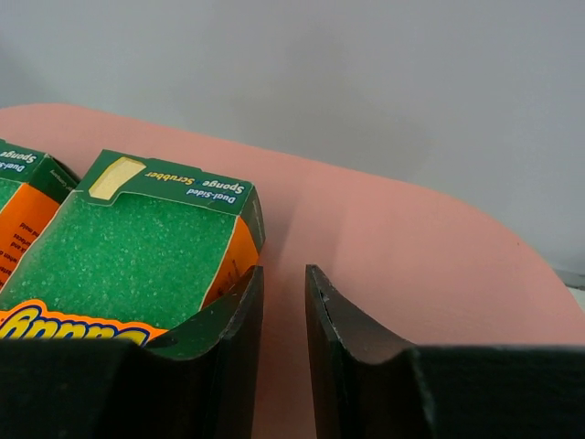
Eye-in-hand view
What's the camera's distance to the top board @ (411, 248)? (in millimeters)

172

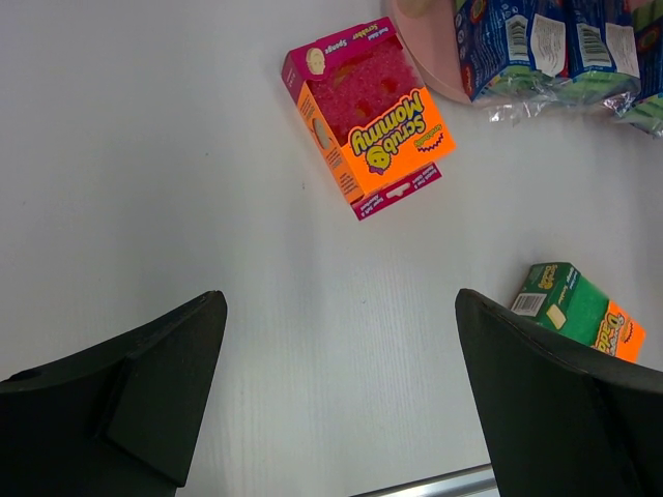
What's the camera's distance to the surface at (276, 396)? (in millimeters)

337

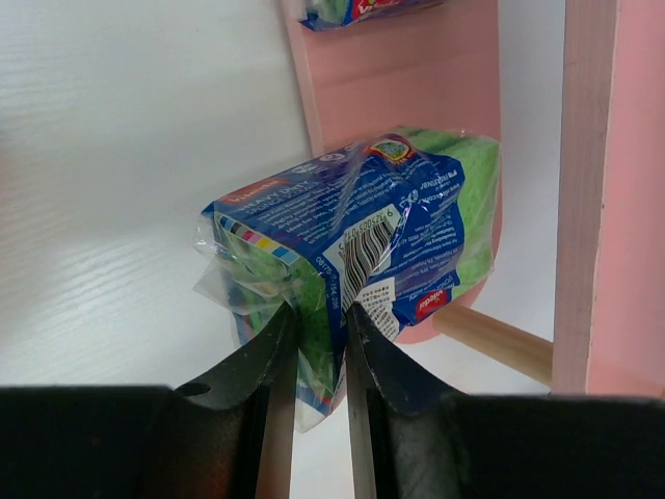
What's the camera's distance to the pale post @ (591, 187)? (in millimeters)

134

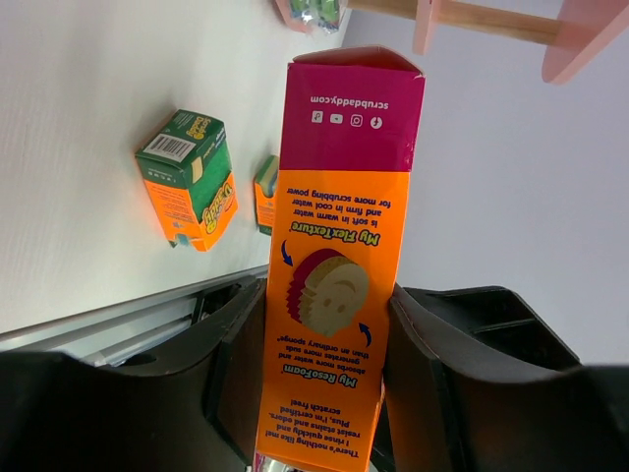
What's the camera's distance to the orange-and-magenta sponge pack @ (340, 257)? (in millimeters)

117

